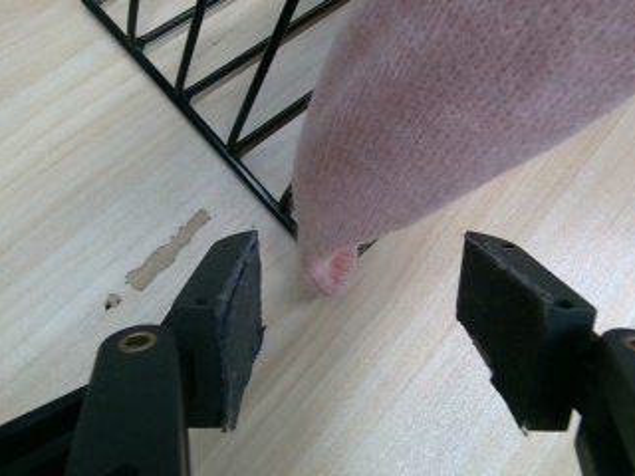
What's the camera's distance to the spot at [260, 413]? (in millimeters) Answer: 153 millimeters
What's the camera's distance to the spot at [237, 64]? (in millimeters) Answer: 190 millimeters
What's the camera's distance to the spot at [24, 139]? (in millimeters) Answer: 172 millimeters
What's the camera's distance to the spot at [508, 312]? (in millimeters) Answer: 82 millimeters
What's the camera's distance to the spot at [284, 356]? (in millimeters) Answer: 159 millimeters
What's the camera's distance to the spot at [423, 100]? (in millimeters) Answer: 75 millimeters
